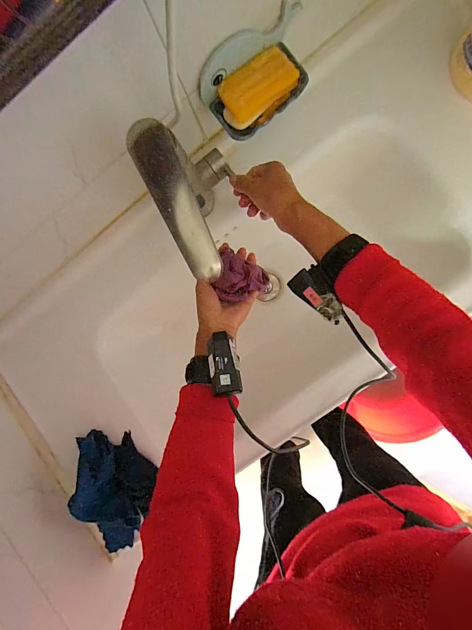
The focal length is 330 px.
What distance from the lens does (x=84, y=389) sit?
0.603 meters

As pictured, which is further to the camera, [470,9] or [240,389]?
[470,9]

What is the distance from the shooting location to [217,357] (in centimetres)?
36.4

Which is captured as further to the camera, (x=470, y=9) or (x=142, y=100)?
(x=470, y=9)

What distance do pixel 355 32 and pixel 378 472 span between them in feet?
2.496

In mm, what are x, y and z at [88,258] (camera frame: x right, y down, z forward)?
(-257, -98, 566)

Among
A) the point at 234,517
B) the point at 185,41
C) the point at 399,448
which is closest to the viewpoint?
the point at 234,517

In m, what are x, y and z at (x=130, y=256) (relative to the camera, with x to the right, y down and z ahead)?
(-0.192, -0.106, 0.590)

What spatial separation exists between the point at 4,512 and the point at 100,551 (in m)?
0.177

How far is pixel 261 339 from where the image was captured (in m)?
0.663

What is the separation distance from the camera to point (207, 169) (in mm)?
478

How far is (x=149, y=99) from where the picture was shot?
38.4 cm

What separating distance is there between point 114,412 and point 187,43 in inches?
22.19

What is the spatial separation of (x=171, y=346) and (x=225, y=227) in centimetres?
24.3

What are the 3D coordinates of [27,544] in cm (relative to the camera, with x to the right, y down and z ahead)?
(-30.9, 34.0, 48.3)

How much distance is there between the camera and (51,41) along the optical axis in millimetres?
261

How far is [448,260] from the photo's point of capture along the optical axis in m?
0.534

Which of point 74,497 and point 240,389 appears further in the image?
point 74,497

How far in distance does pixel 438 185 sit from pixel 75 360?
27.20 inches

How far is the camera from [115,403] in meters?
0.597

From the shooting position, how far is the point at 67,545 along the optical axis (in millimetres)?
528

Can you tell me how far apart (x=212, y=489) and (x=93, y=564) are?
15.21 inches

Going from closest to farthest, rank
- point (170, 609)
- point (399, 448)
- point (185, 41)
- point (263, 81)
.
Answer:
point (170, 609) < point (185, 41) < point (263, 81) < point (399, 448)
